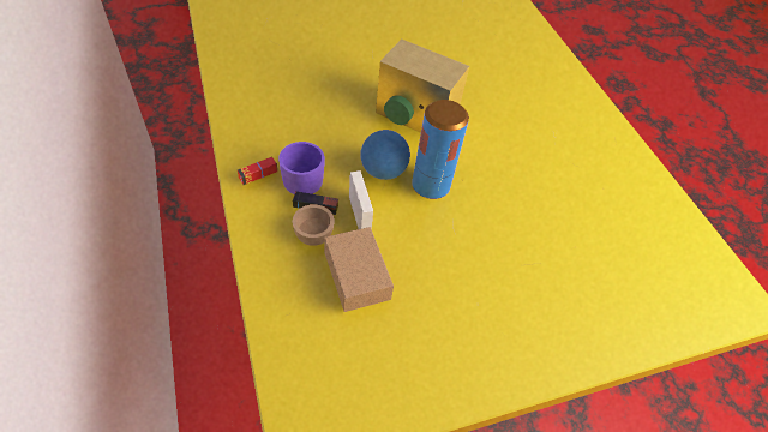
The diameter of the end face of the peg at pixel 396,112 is 4.3 cm.
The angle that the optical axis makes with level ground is 52 degrees.
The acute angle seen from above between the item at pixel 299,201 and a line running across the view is 9 degrees.
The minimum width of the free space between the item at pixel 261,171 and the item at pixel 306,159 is 1.0 cm.
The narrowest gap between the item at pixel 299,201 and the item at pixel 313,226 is 0.6 cm.
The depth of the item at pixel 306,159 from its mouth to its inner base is 4.1 cm.
